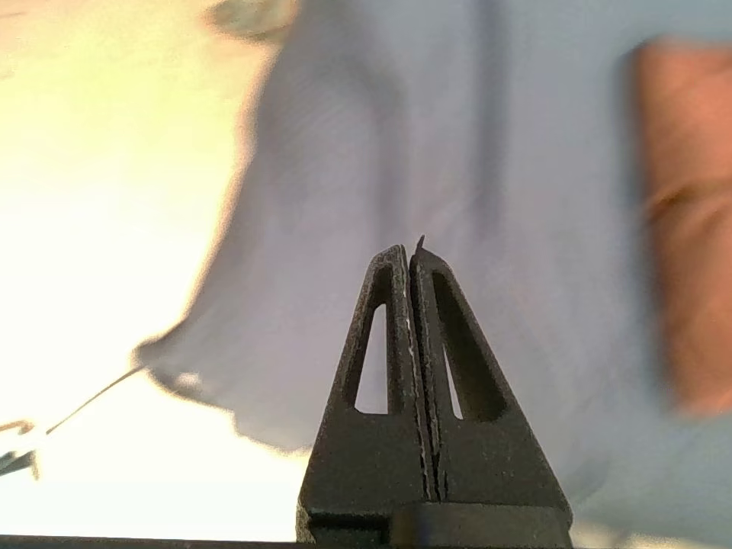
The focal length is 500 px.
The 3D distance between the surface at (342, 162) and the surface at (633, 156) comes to two hundred thirty millimetres.
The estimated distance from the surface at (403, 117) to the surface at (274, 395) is two hundred twenty-one millimetres.
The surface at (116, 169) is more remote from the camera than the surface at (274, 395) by five hundred ninety-three millimetres.
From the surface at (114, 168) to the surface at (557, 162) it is eight hundred fifty-one millimetres.
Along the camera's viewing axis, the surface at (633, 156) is three hundred eighty-eight millimetres out.
